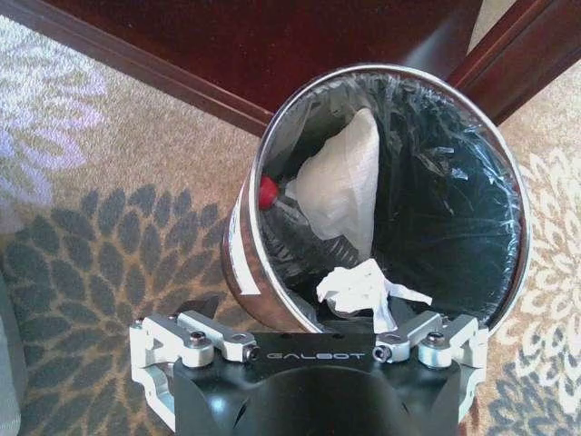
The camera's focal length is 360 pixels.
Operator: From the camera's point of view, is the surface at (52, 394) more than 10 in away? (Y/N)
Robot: Y
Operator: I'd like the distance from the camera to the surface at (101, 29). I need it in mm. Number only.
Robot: 438
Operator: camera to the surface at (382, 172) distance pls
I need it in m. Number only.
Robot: 0.384
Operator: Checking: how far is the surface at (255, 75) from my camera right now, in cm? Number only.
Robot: 47.6
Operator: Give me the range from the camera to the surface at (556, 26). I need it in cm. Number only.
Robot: 28.9
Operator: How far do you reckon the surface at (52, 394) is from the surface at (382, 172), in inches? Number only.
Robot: 17.9
